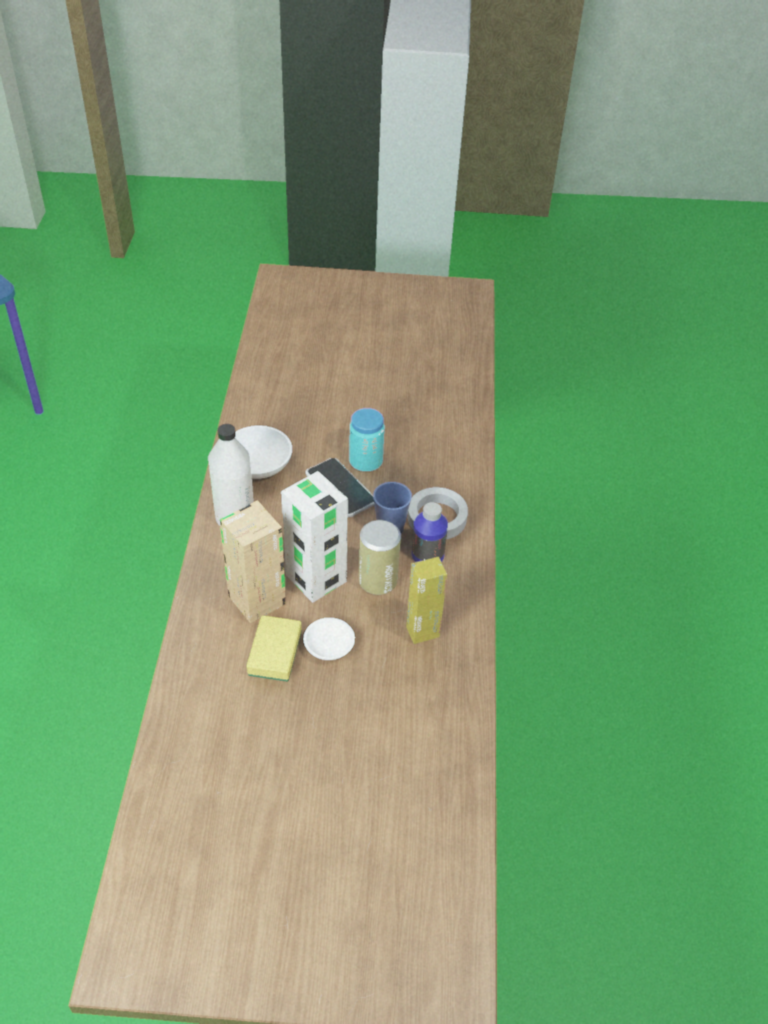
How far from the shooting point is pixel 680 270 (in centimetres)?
398.7

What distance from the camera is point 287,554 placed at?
1768 millimetres

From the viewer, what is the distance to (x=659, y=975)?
7.295 ft

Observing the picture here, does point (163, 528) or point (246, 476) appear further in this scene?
point (163, 528)

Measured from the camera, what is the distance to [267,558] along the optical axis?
65.43 inches

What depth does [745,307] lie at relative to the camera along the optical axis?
3841 millimetres

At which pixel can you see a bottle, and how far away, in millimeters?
[230, 473], 1780 millimeters

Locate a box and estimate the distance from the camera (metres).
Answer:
(315, 535), 1.663 metres

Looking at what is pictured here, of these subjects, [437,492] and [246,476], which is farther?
[437,492]

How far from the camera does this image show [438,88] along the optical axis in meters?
2.515

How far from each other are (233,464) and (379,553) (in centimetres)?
29.1

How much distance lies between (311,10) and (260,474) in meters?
1.946

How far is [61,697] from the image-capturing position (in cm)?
263.1

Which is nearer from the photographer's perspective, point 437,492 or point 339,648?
point 339,648

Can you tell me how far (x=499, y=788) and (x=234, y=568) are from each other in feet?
3.656

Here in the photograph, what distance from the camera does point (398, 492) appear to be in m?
1.869

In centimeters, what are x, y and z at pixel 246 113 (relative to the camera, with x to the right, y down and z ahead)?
(-53.2, -154.1, 411.0)

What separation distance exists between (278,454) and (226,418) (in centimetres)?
15.2

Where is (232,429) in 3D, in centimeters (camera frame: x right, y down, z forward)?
(-25.0, -13.6, 175.4)
